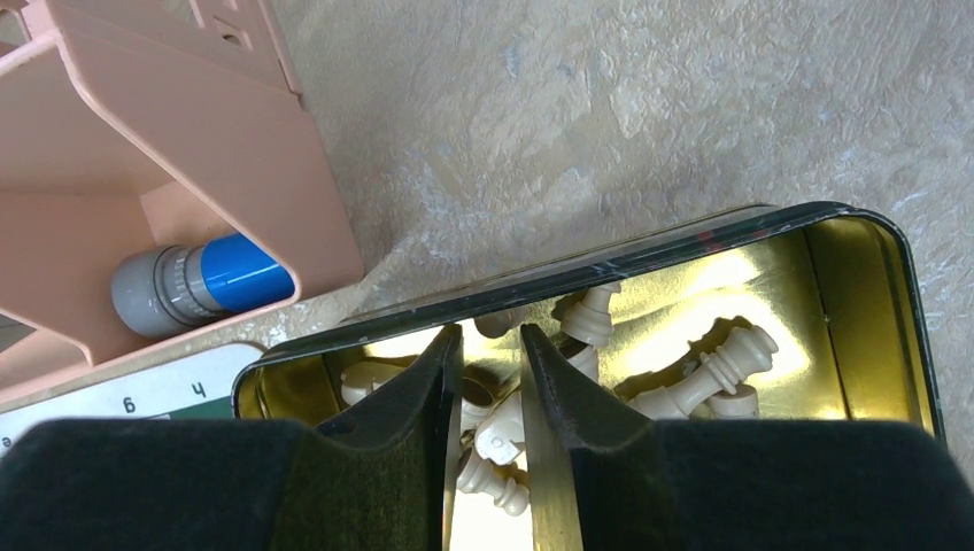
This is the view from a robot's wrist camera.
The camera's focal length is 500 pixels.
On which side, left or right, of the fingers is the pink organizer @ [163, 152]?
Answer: The side of the gripper that the pink organizer @ [163, 152] is on is the left.
